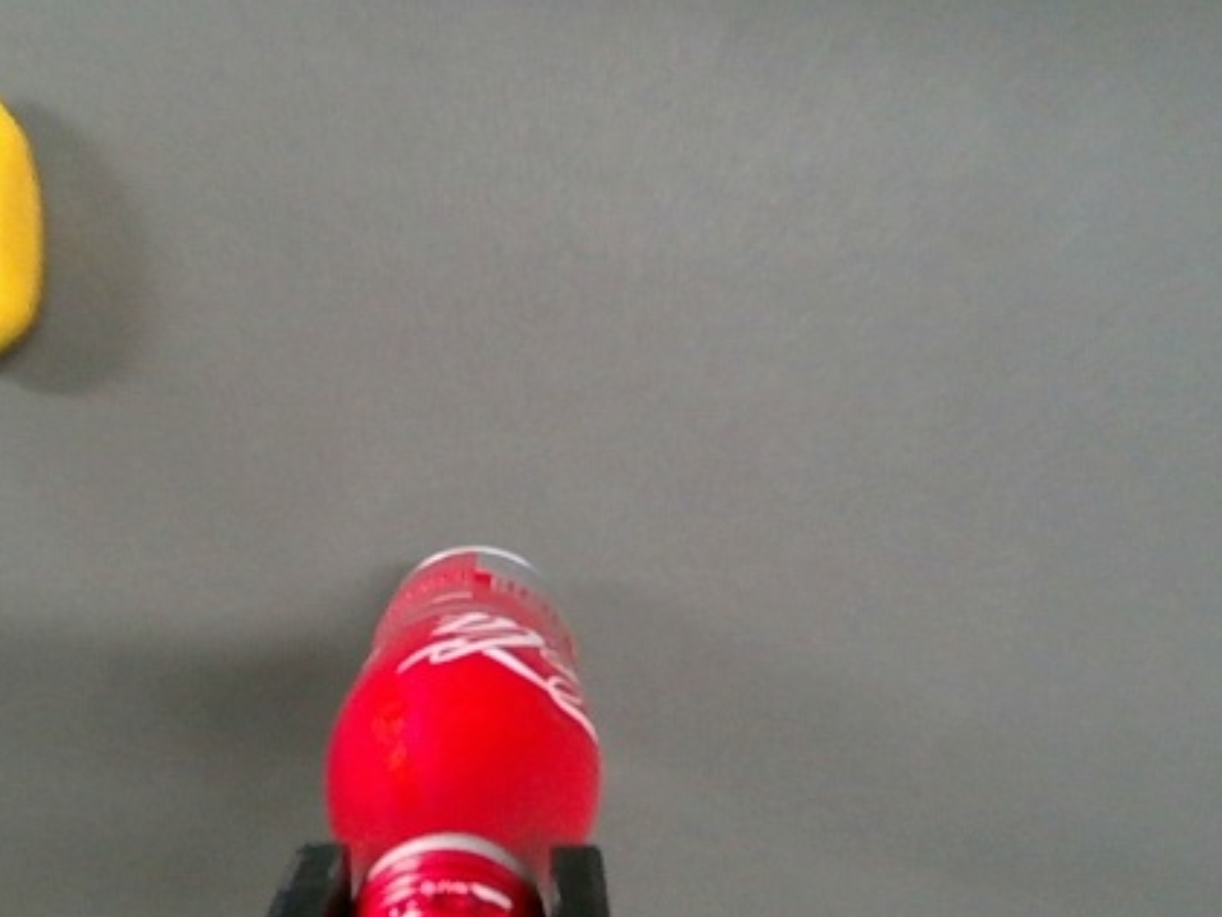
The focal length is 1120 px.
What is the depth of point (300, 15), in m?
0.33
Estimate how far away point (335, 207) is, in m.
0.34
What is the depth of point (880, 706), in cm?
36.6
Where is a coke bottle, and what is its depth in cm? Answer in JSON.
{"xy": [462, 747], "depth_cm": 16.7}
